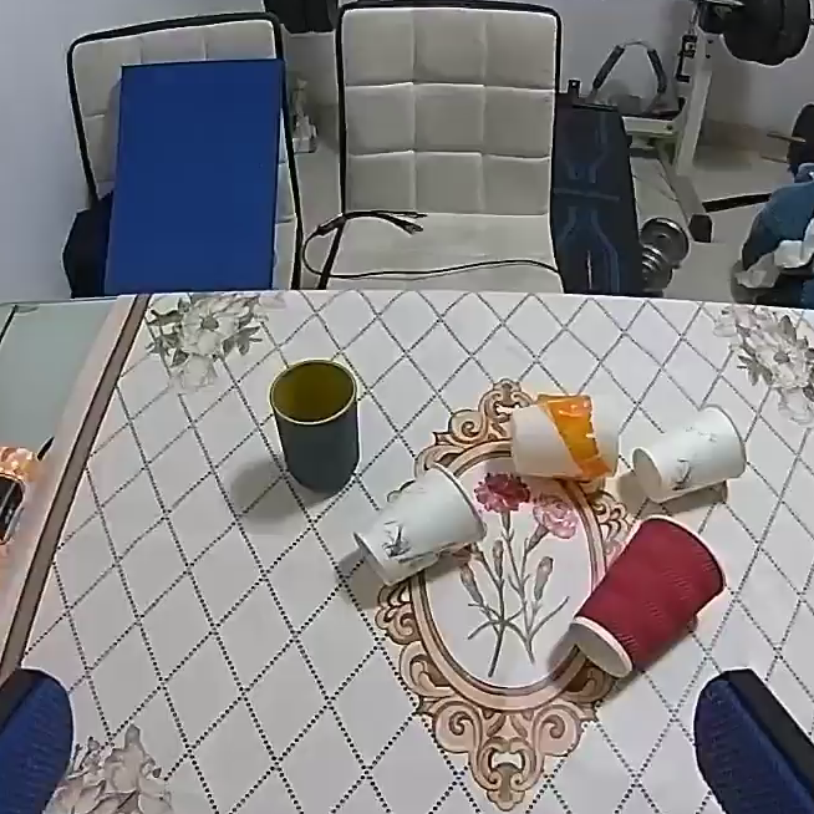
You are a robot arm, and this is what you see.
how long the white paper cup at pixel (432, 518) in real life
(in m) 0.095
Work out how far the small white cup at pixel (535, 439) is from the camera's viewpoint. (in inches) 25.9
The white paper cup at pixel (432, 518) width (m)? 0.062
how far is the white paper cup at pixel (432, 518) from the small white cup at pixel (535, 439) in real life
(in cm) 12.4
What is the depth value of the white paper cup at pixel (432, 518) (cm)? 60.6
